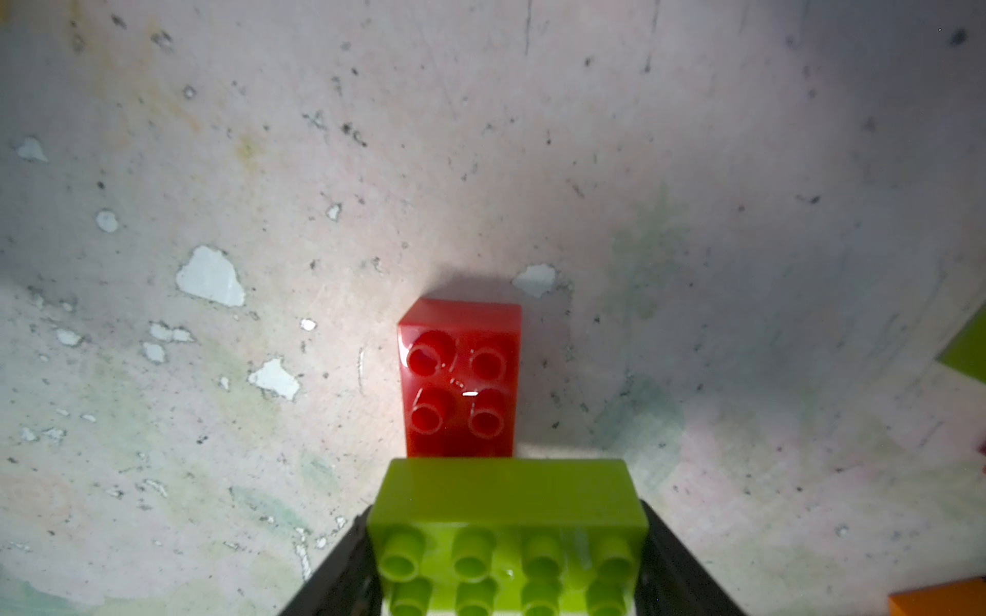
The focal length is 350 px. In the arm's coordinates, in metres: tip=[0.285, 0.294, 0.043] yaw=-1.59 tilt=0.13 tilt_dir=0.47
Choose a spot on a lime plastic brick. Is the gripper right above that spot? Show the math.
Lime plastic brick: at (508, 533)
Going straight down, the gripper lands at: (499, 515)
Error right in the image: about 0.003 m
Error up in the image: about 0.020 m (as if seen from straight overhead; perspective puts the point's pixel below the landing spot)
Image right, in the arm's axes = (cos(yaw), sin(yaw)) = (cos(-1.59), sin(-1.59)) = (-0.019, -1.000)
Image up, in the arm's axes = (-sin(yaw), cos(yaw)) = (1.000, -0.019)
Move = error right * image right + error up * image up = 0.003 * (-0.019, -1.000) + 0.020 * (1.000, -0.019) = (0.020, -0.003) m
Goal = tip + move = (0.285, 0.294) + (0.020, -0.003) = (0.305, 0.291) m
Distance to move = sqrt(0.020^2 + (-0.003)^2) = 0.02022 m
Lined up (within 0.02 m)? 0.02022 >= 0.02, so no
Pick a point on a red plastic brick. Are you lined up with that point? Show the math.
Red plastic brick: at (459, 379)
Going straight down, the gripper lands at: (499, 515)
Error right in the image: about -0.010 m
Error up in the image: about 0.039 m
Image right, in the arm's axes = (cos(yaw), sin(yaw)) = (cos(-1.59), sin(-1.59)) = (-0.019, -1.000)
Image up, in the arm's axes = (-sin(yaw), cos(yaw)) = (1.000, -0.019)
Move = error right * image right + error up * image up = -0.010 * (-0.019, -1.000) + 0.039 * (1.000, -0.019) = (0.039, 0.009) m
Goal = tip + move = (0.285, 0.294) + (0.039, 0.009) = (0.324, 0.303) m
Distance to move = sqrt(0.039^2 + 0.009^2) = 0.040 m
Lined up (within 0.02 m)? 0.040 >= 0.02, so no
